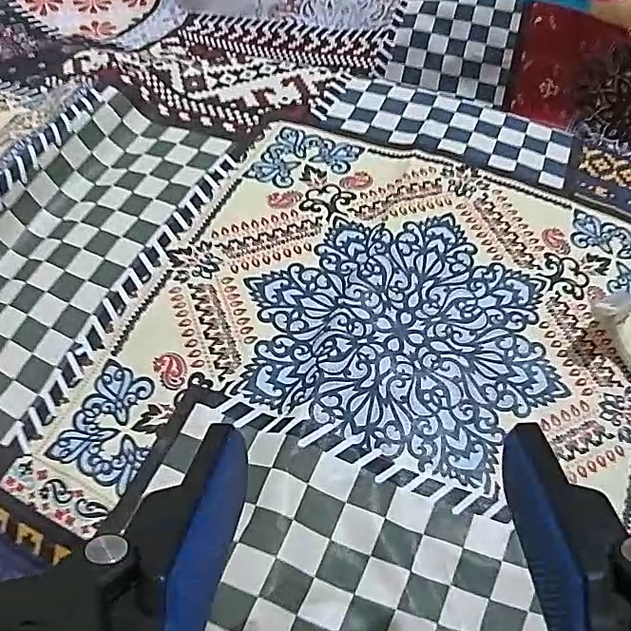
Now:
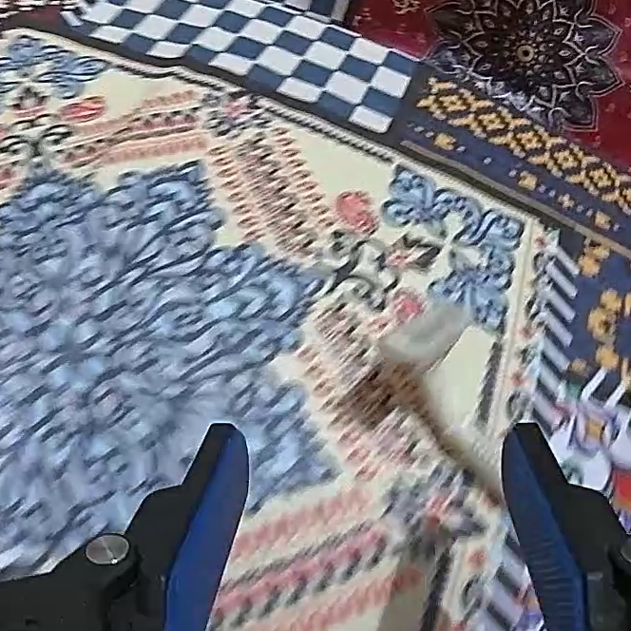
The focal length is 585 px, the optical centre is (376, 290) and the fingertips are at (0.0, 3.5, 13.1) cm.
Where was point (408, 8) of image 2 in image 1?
[550, 92]
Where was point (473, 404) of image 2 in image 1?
out of view
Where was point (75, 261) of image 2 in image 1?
[389, 277]
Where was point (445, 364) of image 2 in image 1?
[624, 328]
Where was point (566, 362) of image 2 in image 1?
out of view
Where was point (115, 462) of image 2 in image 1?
[438, 392]
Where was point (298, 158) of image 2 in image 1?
[513, 208]
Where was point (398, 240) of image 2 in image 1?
[584, 257]
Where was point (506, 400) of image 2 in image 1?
out of view
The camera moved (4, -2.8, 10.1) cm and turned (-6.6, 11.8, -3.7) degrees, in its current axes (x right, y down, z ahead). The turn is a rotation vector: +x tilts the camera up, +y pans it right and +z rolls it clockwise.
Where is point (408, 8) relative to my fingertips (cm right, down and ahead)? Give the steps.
In image 1: (550, 92)
Lens distortion: too large to triangulate
Depth: about 30.9 cm
Right of the camera: about 1.8 cm
Down from the camera: about -16.3 cm
From the fingertips = (right, down, depth) - fingertips = (1.8, -16.3, 30.9) - (0.0, 3.5, 13.1) = (1.8, -19.8, 17.8) cm
Between the fingers? no
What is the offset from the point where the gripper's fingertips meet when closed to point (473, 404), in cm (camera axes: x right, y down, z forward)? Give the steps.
In image 1: out of view, so can't triangulate
Depth: about 16.4 cm
Right of the camera = (x - centre x) * depth / focal length = (473 - 376) * 16.4 / 585 = 2.7 cm
Down from the camera = (y - centre y) * depth / focal length = (404 - 290) * 16.4 / 585 = 3.2 cm
From the fingertips = (right, down, depth) - fingertips = (2.7, 3.2, 16.4) - (0.0, 3.5, 13.1) = (2.7, -0.3, 3.3) cm
Between the fingers? no
